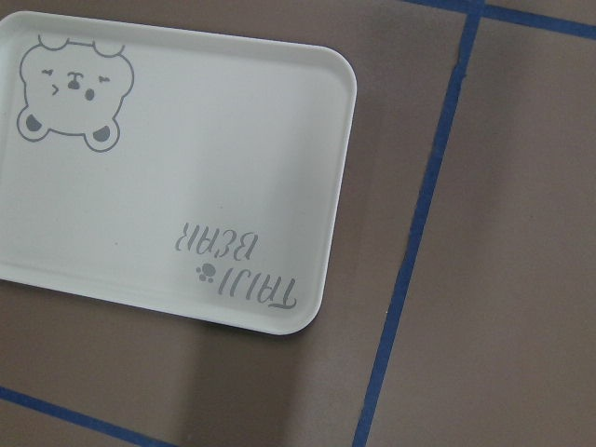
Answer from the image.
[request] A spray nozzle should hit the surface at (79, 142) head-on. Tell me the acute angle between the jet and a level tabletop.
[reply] 90°
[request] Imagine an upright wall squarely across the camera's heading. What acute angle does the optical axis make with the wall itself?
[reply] 6°
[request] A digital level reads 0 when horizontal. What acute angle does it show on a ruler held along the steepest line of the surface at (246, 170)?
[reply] 0°
